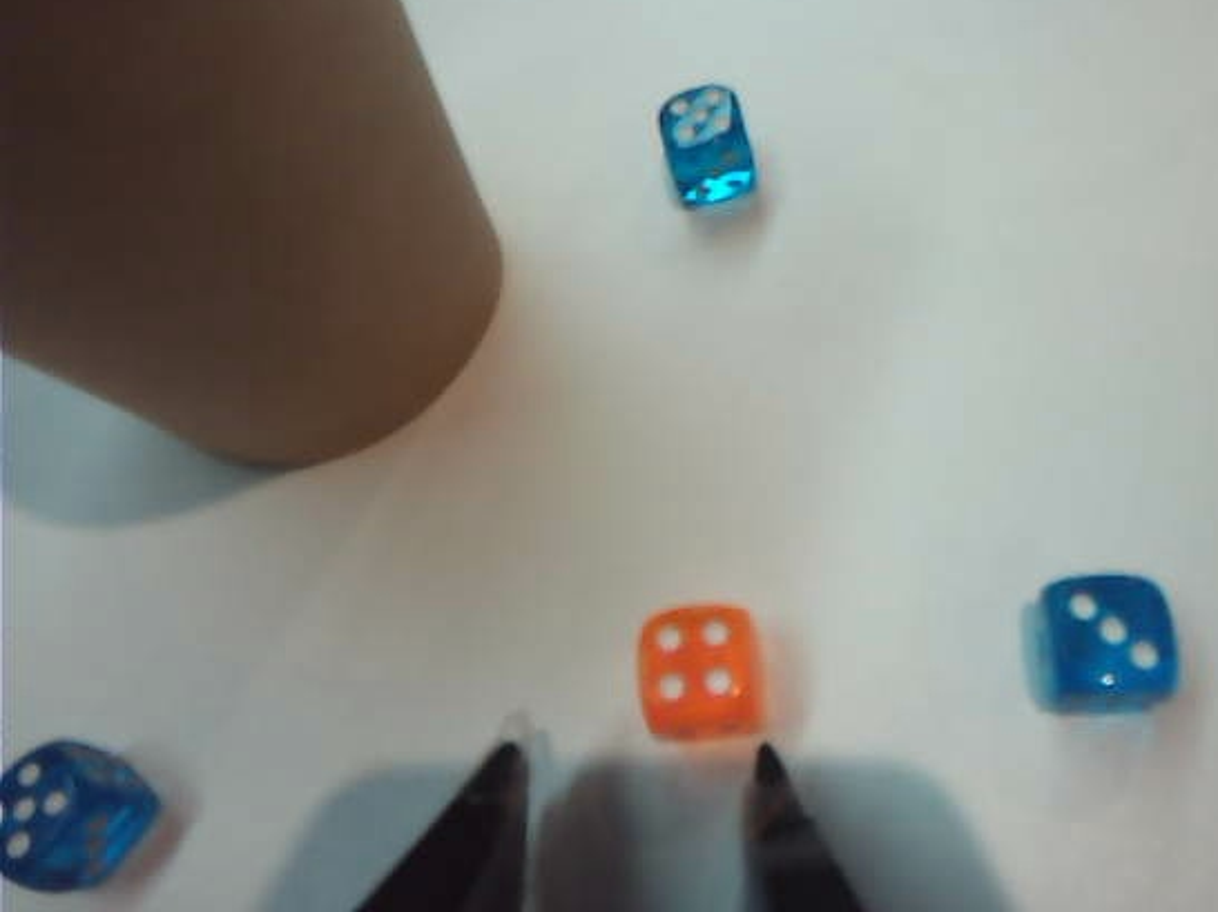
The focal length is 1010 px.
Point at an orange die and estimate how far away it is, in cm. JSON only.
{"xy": [703, 674], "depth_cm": 10.2}
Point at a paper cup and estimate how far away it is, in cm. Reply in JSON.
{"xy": [213, 154], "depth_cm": 8.8}
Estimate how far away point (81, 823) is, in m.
0.11
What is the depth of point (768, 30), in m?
0.16
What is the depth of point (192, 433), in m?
0.12
